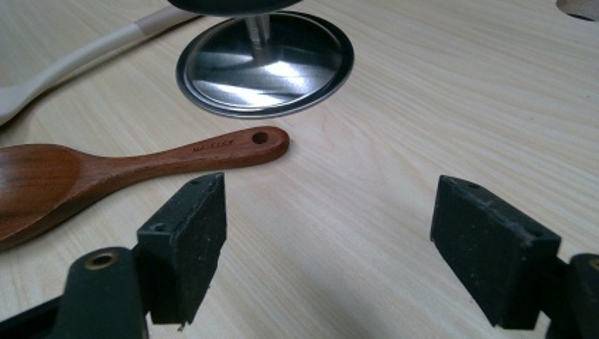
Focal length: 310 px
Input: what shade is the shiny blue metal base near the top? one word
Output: Silver
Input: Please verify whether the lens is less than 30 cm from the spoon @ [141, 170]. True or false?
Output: True
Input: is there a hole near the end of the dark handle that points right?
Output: Yes, there's a small hole near its end.
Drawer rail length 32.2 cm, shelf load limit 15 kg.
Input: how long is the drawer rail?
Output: 32.2 cm
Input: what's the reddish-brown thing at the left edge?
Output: A wooden spoon
